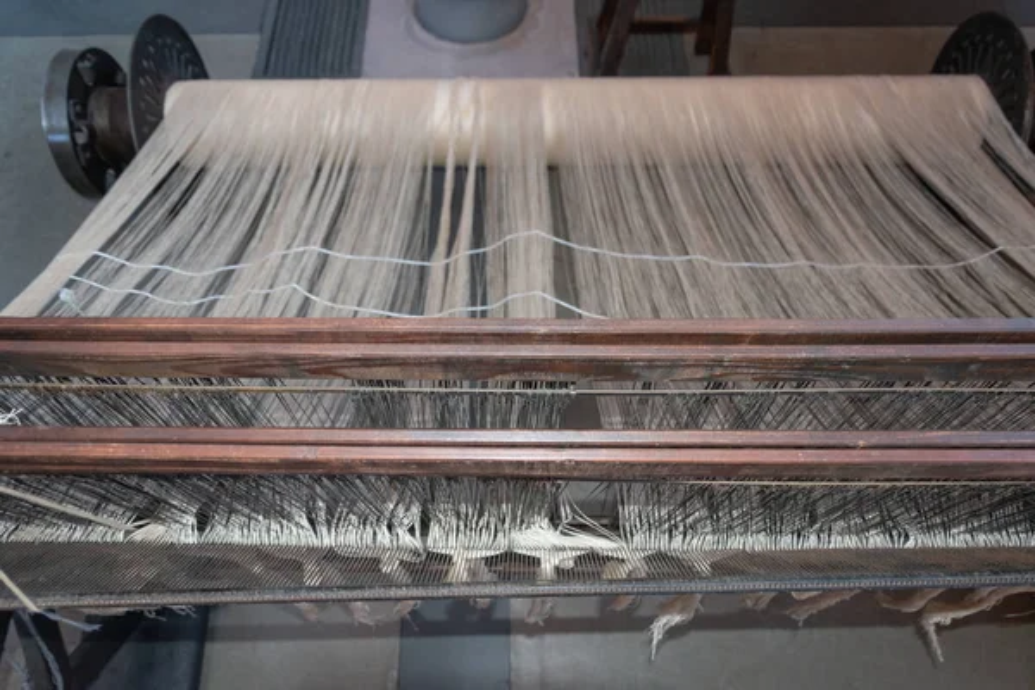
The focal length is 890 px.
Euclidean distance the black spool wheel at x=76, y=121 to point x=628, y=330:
1.05 m
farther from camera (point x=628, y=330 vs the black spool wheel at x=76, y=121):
the black spool wheel at x=76, y=121
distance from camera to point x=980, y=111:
1.40 m
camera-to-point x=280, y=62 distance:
2.02 m
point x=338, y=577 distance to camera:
1.06 m
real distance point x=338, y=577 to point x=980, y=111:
1.20 m
